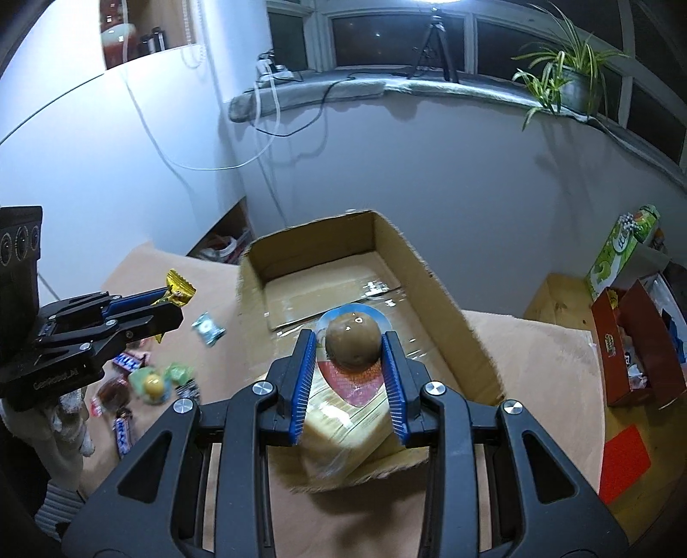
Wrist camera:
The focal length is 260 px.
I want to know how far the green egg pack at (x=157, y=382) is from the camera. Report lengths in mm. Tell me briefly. Depth: 214 millimetres.
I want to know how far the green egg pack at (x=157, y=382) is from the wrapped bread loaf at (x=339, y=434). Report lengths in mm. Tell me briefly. I'd say 221 millimetres.
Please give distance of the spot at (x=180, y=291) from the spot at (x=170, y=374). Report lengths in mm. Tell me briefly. The distance is about 169 millimetres.
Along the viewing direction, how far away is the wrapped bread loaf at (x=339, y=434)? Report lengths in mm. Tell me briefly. Maybe 128 millimetres.
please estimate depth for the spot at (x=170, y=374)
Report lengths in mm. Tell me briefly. It's about 238 millimetres away.
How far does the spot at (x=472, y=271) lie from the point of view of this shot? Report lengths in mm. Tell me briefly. It's about 707 millimetres away.
